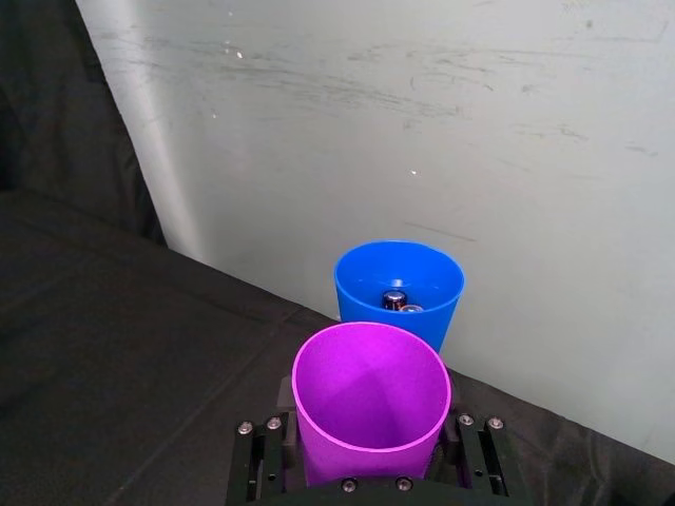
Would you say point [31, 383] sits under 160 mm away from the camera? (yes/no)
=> No
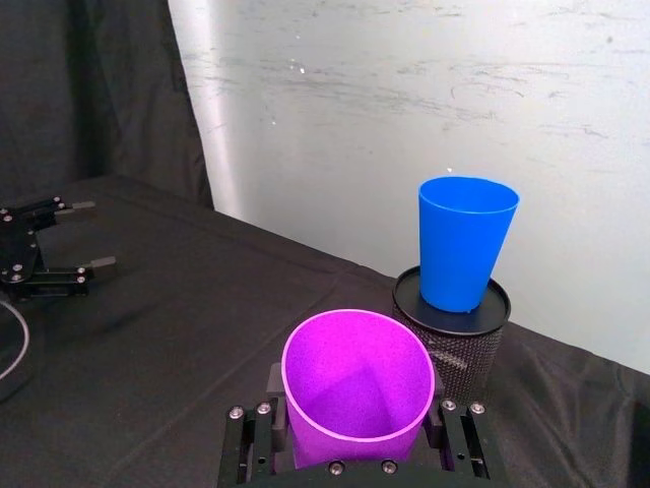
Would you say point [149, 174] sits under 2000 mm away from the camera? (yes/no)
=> Yes
